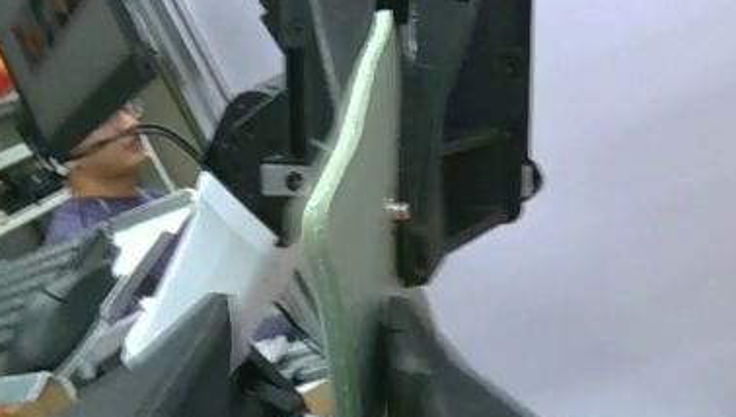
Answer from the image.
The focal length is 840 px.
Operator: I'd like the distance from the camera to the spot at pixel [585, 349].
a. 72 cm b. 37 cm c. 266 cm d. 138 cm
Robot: a. 72 cm
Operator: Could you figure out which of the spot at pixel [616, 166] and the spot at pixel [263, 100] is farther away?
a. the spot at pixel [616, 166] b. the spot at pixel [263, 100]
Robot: a. the spot at pixel [616, 166]
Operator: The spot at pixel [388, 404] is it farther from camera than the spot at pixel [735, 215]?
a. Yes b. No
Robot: b. No
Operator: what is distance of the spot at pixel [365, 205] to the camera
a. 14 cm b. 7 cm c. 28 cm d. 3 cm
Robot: a. 14 cm
